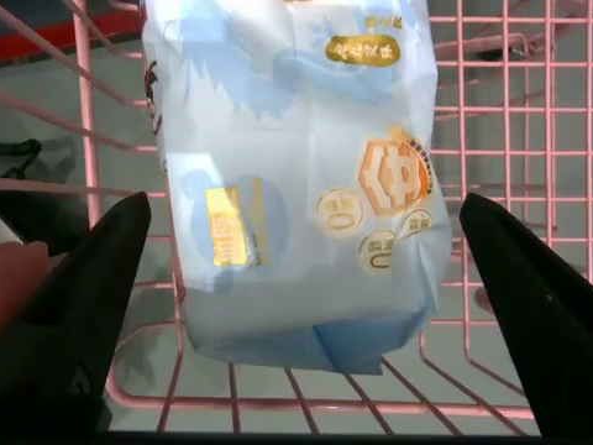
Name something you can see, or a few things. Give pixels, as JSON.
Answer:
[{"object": "blue-and-white soft pack", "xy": [298, 184]}]

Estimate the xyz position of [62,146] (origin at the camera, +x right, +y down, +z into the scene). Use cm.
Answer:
(-46.6, -15.0, 77.4)

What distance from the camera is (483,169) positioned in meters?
0.810

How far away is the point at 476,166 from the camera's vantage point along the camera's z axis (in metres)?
0.809

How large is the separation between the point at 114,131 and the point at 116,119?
0.025 metres

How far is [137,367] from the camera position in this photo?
807 millimetres

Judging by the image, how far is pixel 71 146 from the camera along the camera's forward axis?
0.777 m

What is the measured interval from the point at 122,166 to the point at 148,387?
17.89 inches

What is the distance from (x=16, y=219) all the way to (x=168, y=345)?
14.52 inches

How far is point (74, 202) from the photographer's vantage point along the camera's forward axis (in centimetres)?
78.2

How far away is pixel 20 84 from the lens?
0.761 metres

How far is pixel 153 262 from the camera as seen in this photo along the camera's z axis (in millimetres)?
798

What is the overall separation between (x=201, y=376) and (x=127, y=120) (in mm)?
531

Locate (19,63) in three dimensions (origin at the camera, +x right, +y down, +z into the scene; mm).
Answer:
(-538, -308, 750)

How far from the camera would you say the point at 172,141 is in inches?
4.23
